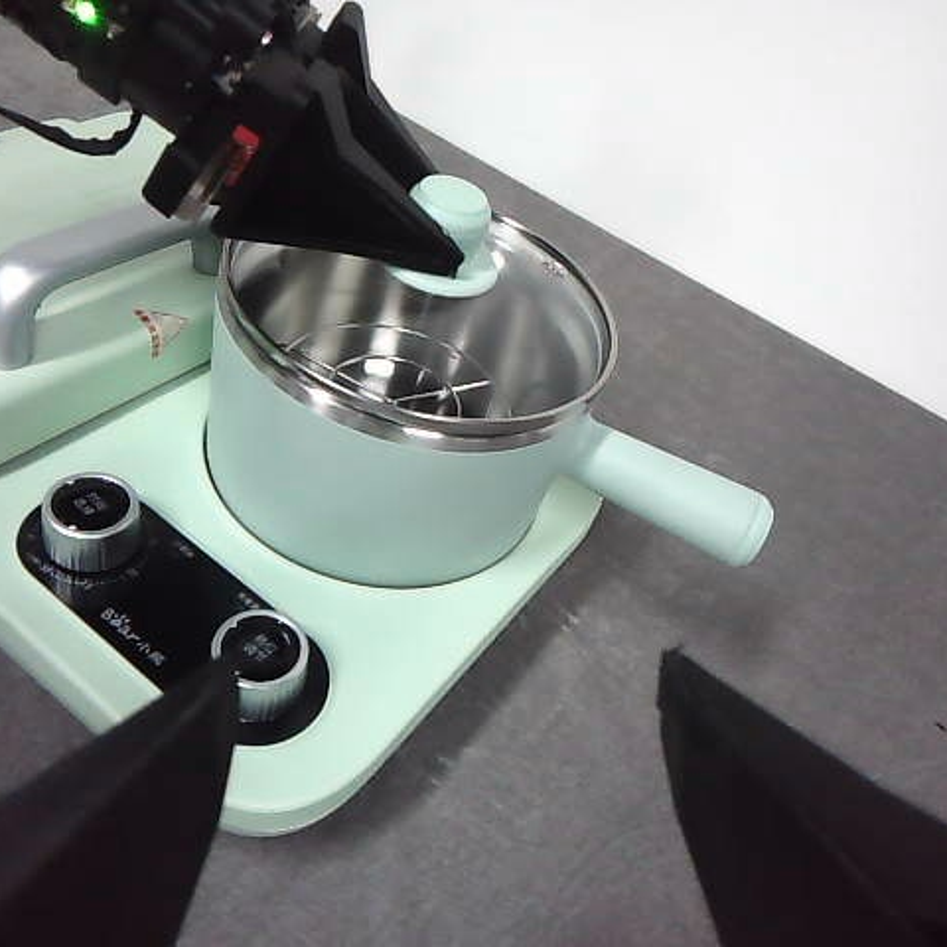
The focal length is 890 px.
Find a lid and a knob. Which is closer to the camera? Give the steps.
Lid: pixel (496, 350), depth ~ 40.4 cm
Knob: pixel (91, 521), depth ~ 32.0 cm
Compare the depths: 32.0 < 40.4
Closer to the camera: knob
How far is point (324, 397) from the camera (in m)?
0.298
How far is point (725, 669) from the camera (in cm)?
44.4
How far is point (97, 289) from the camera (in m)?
0.366
